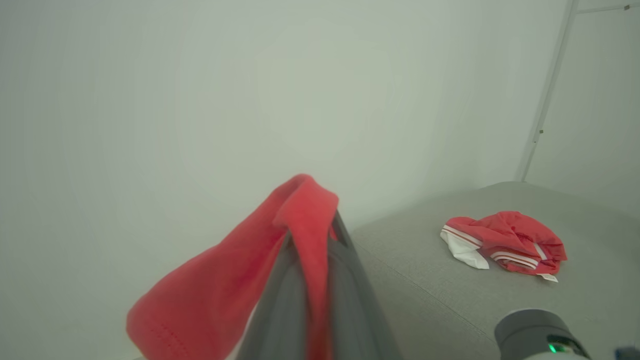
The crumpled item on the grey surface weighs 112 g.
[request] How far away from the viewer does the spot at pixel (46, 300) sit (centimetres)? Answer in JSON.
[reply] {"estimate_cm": 44.8}
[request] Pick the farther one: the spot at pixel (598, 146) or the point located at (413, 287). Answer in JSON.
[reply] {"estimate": "spot at pixel (598, 146)"}
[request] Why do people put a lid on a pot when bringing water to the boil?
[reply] A lid keeps the heat in, so the water boils sooner.
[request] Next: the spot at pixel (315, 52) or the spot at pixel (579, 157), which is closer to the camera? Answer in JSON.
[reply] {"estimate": "spot at pixel (315, 52)"}
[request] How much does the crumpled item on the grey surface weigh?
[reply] It weighs 112 g.
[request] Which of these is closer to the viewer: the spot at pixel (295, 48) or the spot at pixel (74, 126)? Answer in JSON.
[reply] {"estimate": "spot at pixel (74, 126)"}
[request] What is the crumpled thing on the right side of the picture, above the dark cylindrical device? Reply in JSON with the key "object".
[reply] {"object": "red and white garment"}
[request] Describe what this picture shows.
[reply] A gripper is holding up a piece of red fabric in front of a pale wall, with a crumpled red and white garment lying on a grey surface to the right.
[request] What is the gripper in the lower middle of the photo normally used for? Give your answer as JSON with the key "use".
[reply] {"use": "grasping and holding objects"}
